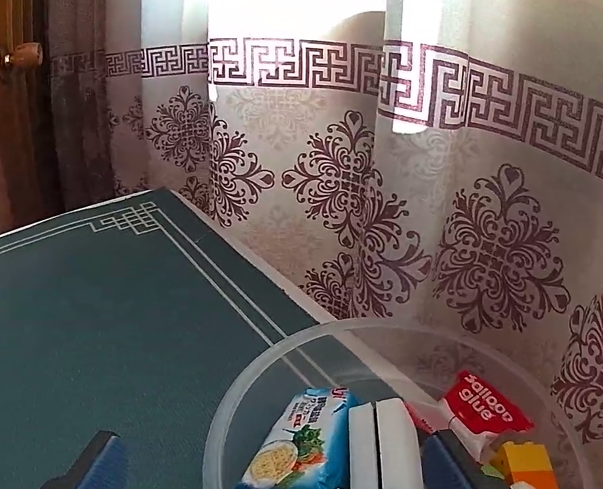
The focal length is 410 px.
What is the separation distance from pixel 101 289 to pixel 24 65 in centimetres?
49.6

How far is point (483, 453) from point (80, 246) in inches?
15.92

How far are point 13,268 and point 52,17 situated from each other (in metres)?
0.71

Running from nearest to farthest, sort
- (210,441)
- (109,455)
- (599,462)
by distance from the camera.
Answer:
(109,455)
(210,441)
(599,462)

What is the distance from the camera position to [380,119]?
0.25 meters

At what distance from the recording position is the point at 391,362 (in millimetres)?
283

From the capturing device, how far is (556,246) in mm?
260

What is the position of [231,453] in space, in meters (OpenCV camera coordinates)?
(-0.034, 0.102, 0.184)

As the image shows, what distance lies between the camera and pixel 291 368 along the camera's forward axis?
0.24 m

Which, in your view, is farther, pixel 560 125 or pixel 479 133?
pixel 479 133

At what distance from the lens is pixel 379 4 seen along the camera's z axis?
350mm

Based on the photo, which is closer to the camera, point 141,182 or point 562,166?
point 562,166

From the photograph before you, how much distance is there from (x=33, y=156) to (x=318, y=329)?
794mm

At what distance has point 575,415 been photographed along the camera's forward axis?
0.691 feet

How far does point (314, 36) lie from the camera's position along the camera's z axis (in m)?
0.36

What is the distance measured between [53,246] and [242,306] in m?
0.23

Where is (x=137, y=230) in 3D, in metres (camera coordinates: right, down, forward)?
(-0.177, -0.020, 0.426)

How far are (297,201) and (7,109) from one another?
22.30 inches

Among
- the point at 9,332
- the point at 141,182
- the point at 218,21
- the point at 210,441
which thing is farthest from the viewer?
the point at 141,182

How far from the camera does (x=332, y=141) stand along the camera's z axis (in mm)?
417

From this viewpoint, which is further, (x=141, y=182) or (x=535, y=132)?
(x=141, y=182)

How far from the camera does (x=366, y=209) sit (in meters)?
0.28

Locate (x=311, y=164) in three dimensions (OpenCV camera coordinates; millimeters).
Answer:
(10, -84, 423)
